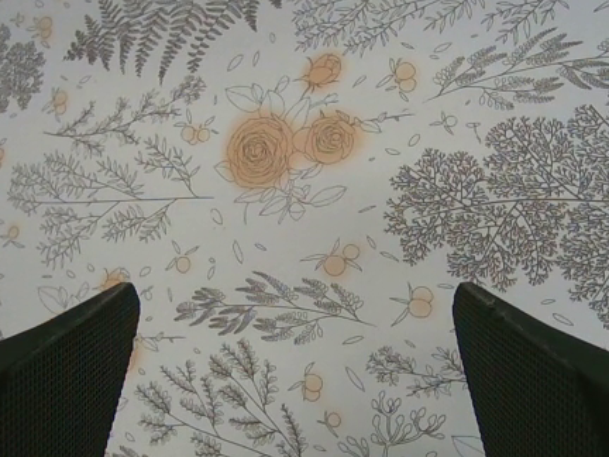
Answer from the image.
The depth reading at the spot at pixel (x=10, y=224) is 361 mm.
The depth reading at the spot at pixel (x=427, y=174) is 274 mm.
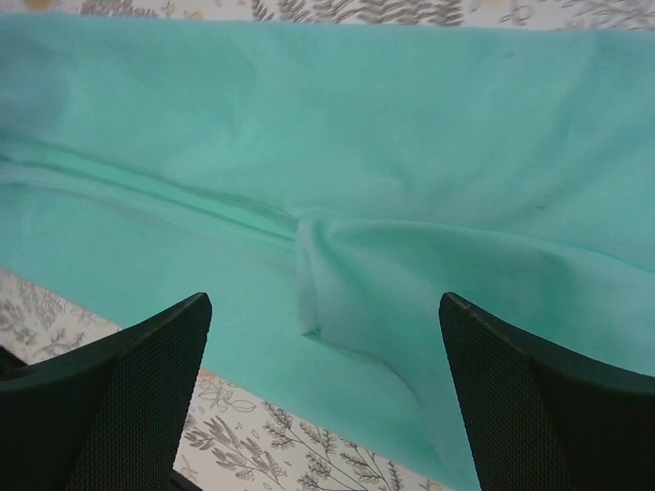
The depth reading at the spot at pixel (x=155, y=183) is 291 mm.
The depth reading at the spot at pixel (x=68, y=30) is 317 mm.
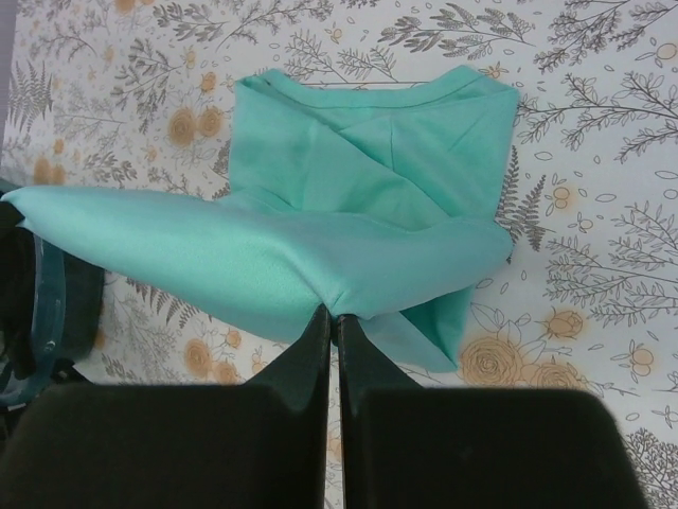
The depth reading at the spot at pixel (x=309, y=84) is 350 mm.
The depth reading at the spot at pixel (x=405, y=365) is 316 mm.
